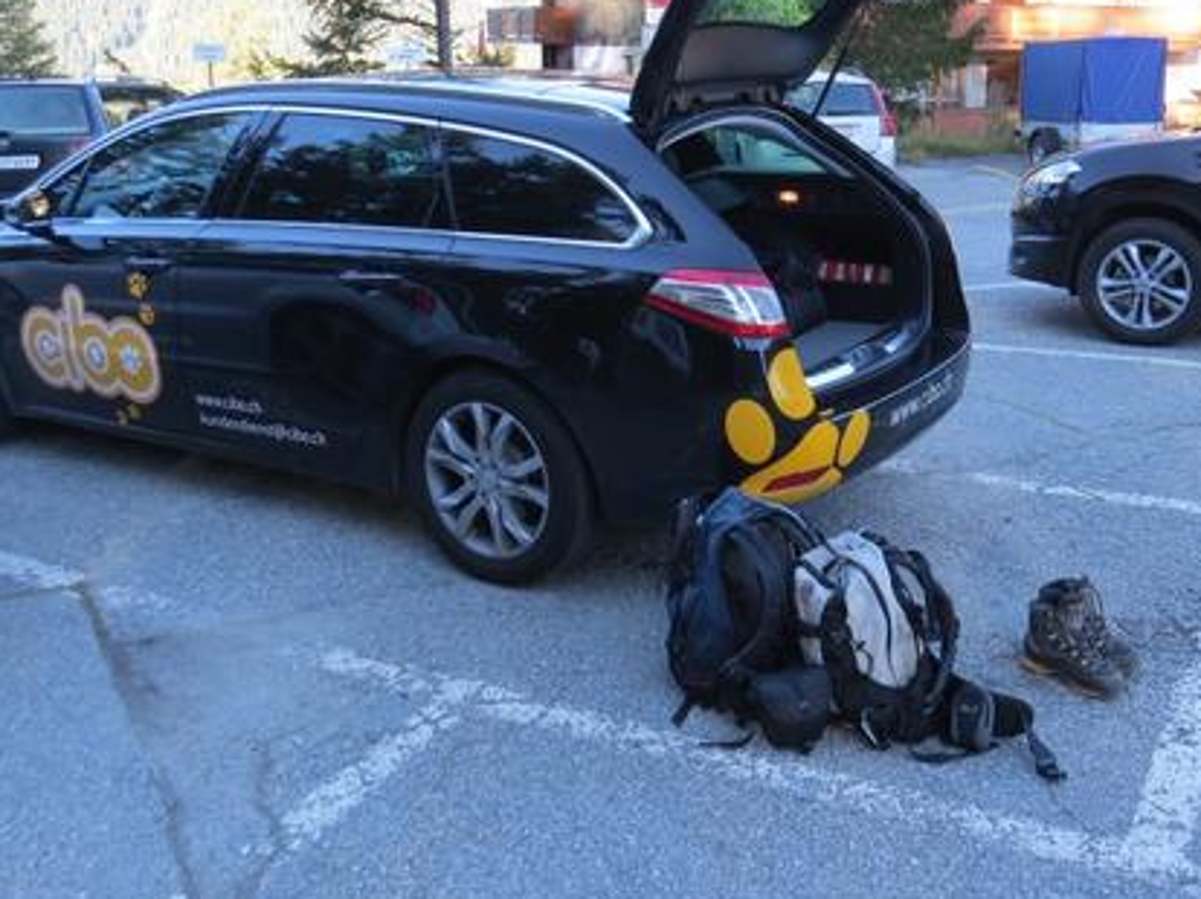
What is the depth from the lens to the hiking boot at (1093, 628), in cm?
353.7
